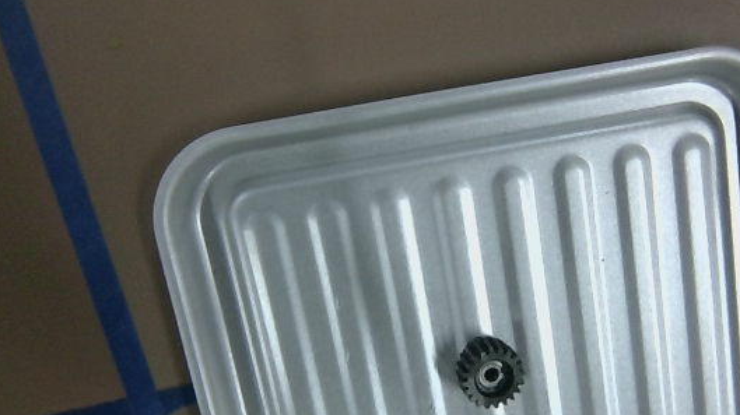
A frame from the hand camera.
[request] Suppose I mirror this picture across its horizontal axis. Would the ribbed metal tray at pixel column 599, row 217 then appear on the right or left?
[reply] Right.
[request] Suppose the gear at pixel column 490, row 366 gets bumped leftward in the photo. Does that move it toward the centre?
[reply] Yes.
